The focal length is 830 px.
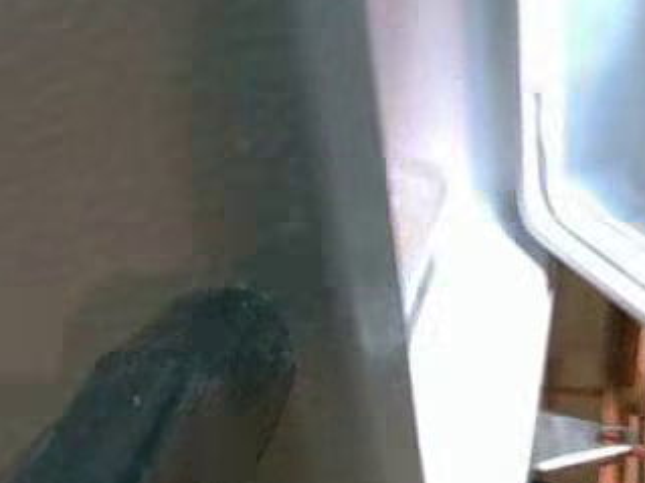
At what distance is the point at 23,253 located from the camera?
106 millimetres

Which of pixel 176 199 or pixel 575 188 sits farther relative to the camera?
pixel 575 188

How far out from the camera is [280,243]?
0.10m

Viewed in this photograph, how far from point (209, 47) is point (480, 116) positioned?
0.32 meters

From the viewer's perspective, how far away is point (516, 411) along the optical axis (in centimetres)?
34.2

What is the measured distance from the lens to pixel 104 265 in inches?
4.15

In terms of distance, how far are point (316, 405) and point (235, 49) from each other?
0.05m

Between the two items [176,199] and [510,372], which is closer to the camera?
[176,199]

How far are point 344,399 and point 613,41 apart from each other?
289mm

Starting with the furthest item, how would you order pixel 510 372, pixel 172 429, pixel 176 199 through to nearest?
pixel 510 372
pixel 176 199
pixel 172 429

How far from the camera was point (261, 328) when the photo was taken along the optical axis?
0.09 meters

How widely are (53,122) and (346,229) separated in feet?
0.11

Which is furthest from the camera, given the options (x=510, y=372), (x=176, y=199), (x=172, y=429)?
(x=510, y=372)

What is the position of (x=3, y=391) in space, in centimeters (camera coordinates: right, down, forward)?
(-4.2, 2.0, 11.7)

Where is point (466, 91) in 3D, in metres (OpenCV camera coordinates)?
(0.069, -0.072, 0.394)

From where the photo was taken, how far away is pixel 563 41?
0.35 meters

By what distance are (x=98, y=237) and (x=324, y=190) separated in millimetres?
28

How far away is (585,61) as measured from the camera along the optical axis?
1.167ft

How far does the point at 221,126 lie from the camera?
0.09 meters

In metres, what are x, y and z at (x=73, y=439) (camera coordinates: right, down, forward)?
(-0.020, 0.016, 0.070)

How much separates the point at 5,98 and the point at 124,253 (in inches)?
0.86

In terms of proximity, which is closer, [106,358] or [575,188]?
[106,358]

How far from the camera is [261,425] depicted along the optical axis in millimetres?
93
